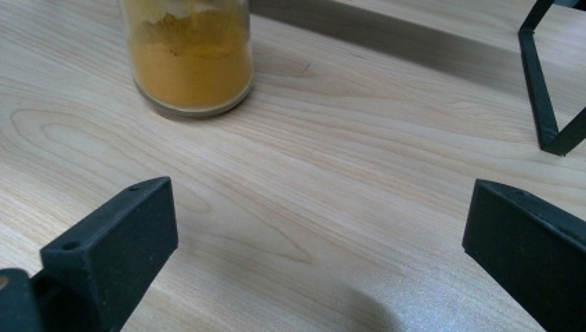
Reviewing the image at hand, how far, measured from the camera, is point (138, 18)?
0.096m

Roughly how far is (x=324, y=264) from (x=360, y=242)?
1.4cm

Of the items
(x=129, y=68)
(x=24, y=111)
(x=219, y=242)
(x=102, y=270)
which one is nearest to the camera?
(x=102, y=270)

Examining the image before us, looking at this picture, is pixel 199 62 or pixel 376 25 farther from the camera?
pixel 376 25

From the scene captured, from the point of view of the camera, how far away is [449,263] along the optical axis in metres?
0.092

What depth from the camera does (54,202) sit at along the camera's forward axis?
0.090 m

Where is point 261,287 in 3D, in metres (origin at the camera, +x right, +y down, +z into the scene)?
(-0.008, 0.032, 0.081)

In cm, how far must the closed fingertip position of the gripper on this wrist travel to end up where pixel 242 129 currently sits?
3.8

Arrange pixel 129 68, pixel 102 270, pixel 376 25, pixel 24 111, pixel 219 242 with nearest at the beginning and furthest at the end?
1. pixel 102 270
2. pixel 219 242
3. pixel 24 111
4. pixel 129 68
5. pixel 376 25

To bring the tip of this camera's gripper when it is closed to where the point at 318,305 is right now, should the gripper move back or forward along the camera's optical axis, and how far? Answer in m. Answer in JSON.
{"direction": "back", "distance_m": 0.033}

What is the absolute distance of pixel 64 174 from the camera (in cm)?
9.6

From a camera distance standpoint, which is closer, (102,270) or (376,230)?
(102,270)

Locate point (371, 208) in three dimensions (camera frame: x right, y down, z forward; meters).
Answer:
(0.027, 0.014, 0.103)

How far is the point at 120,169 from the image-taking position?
0.330ft

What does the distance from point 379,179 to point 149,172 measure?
0.268 feet

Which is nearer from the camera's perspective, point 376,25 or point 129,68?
point 129,68

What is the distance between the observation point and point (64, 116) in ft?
0.372

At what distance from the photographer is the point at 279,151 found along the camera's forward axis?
115 millimetres

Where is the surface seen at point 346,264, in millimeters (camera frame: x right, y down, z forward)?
(16, 29, 88)

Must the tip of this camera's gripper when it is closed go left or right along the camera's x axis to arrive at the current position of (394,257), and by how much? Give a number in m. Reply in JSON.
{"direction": "right", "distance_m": 0.022}

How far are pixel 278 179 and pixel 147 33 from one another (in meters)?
0.065

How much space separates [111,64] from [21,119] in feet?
0.149

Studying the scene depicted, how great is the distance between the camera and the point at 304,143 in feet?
0.394

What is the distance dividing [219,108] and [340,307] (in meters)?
0.083

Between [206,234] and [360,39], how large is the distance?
0.511 feet

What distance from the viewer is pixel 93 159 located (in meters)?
0.102

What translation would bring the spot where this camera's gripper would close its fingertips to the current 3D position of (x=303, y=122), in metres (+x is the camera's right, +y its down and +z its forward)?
(-0.004, -0.027, 0.016)
